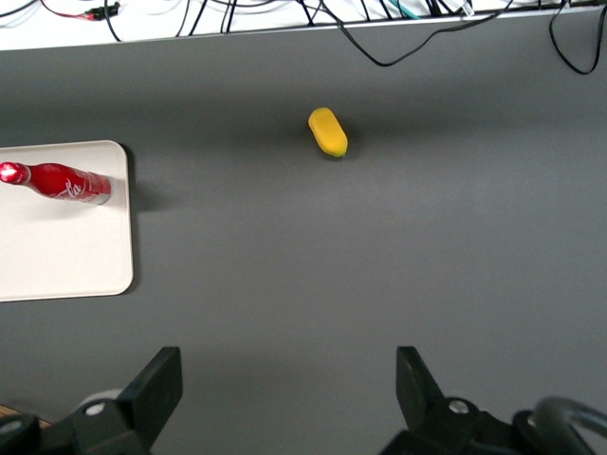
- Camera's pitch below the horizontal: 88°
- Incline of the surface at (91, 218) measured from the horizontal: 0°
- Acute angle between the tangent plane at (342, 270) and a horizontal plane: 0°
